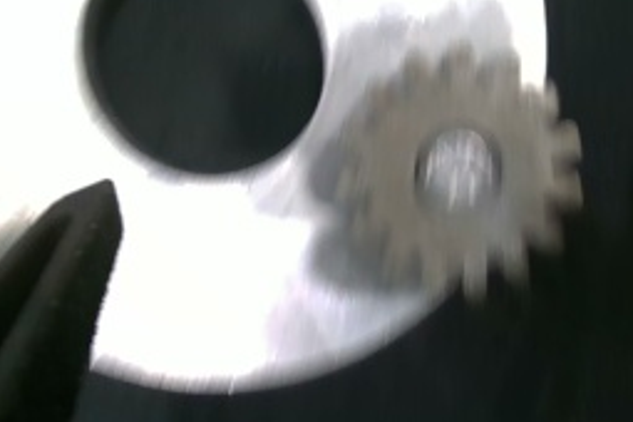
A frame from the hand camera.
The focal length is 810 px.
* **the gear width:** 0.044 meters
